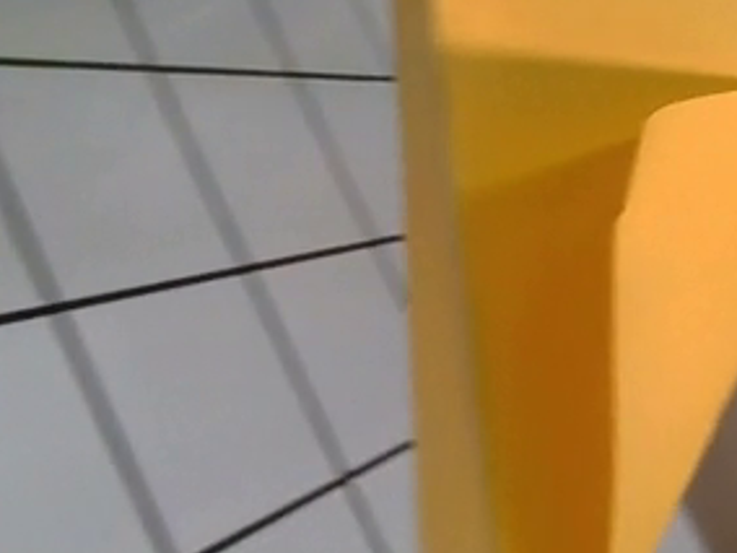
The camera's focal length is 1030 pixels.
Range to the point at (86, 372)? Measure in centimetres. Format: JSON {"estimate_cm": 37.6}
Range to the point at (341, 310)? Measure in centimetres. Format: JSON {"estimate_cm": 49.6}
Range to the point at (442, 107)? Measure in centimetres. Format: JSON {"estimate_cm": 12.4}
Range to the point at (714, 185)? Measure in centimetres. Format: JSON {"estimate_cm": 14.5}
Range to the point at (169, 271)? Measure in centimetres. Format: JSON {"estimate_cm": 42.7}
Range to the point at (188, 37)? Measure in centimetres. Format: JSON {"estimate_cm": 50.4}
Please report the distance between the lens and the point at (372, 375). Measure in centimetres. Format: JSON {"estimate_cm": 49.0}
